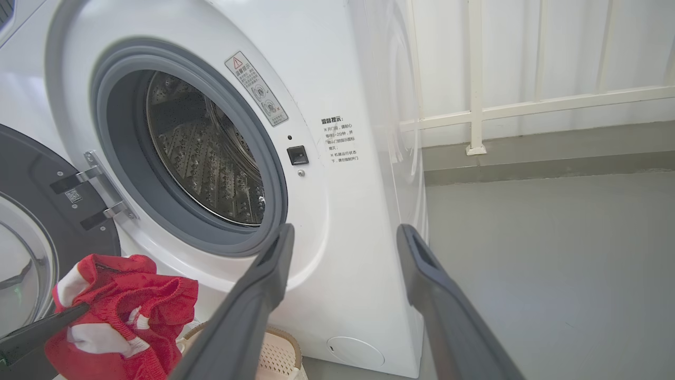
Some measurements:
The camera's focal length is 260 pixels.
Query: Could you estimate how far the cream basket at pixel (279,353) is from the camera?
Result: Approximately 45.1 cm
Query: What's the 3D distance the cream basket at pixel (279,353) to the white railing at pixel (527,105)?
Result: Approximately 99.9 cm
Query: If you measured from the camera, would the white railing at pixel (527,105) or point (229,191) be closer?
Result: Point (229,191)
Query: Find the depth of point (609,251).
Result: Approximately 55.9 cm
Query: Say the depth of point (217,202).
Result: Approximately 55.3 cm
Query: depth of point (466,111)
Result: Approximately 90.9 cm
